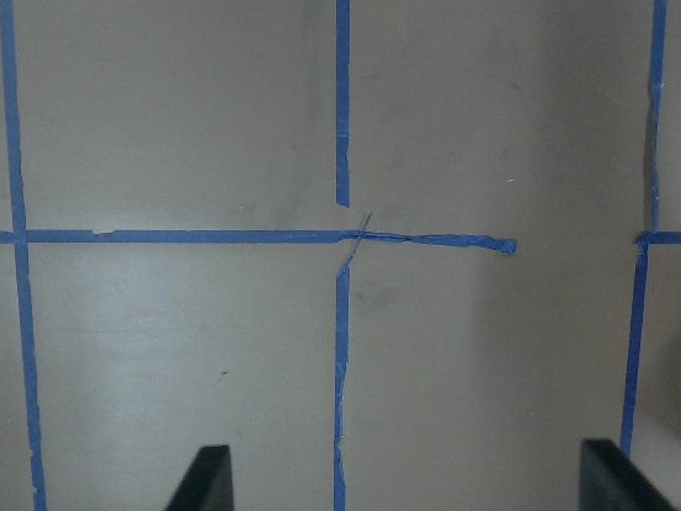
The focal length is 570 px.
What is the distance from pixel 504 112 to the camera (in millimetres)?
427

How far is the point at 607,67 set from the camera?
42.3 centimetres

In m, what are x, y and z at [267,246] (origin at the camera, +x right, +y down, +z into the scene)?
(-0.055, -0.007, 0.439)

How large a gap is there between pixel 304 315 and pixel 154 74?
211mm

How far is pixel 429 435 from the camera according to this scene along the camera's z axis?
460 mm

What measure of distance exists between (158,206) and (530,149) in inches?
11.22

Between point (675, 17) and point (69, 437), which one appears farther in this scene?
point (69, 437)

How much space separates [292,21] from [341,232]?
15.9 centimetres

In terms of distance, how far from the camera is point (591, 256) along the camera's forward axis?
0.44 meters

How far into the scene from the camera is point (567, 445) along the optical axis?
461mm

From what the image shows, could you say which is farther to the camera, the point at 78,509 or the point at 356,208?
the point at 78,509

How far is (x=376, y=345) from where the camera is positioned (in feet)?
1.48

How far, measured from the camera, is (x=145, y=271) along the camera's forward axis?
1.447 feet

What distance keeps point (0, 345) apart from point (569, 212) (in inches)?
17.74

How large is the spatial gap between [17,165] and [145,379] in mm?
187

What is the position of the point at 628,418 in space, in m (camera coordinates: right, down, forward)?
(0.235, 0.132, 0.458)

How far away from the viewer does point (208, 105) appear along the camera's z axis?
425 millimetres

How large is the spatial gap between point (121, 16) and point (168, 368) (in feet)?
0.87

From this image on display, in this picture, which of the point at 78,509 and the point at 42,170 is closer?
the point at 42,170

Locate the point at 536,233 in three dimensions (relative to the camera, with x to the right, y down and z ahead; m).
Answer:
(0.152, -0.017, 0.439)

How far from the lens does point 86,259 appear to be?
17.30 inches
